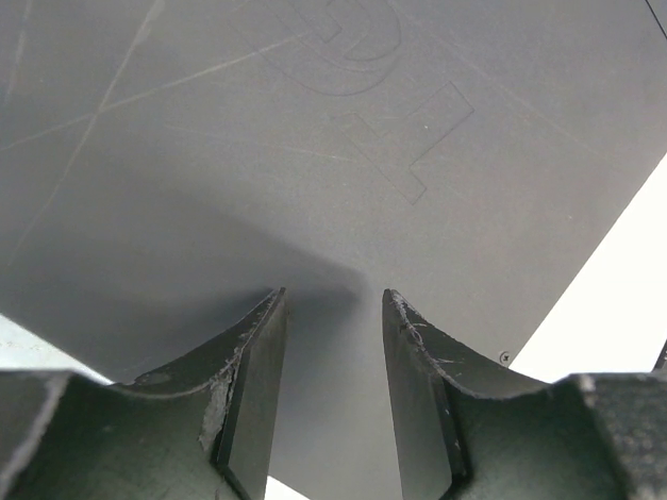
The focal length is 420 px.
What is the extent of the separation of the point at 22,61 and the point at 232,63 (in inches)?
2.35

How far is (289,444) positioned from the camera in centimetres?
16.2

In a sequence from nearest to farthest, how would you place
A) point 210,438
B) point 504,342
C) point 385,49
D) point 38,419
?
point 38,419
point 210,438
point 385,49
point 504,342

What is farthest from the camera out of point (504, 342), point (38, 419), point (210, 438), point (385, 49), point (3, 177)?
point (504, 342)

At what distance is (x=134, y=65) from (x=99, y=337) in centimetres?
8.8

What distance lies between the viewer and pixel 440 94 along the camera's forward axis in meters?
0.17

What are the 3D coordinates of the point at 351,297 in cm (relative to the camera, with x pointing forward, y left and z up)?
(16.4, -0.7, -1.9)

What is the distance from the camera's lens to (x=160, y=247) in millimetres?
139

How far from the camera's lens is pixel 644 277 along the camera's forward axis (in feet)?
0.92

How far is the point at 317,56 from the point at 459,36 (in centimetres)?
6.1

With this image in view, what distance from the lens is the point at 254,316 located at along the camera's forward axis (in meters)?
0.12

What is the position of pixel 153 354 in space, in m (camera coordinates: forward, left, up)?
(0.142, 0.062, -0.036)

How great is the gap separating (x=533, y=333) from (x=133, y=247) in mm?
176

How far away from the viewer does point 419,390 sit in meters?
0.09

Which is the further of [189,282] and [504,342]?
[504,342]

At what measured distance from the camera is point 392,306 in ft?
0.43

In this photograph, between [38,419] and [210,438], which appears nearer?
[38,419]

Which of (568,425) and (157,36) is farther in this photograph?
(157,36)

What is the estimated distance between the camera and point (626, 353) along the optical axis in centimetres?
28.3

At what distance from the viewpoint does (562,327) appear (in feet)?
0.85

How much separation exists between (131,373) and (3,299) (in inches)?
1.74

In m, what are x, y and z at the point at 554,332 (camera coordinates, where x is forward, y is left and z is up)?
(0.258, -0.140, -0.052)

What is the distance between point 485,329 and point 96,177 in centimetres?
16.5
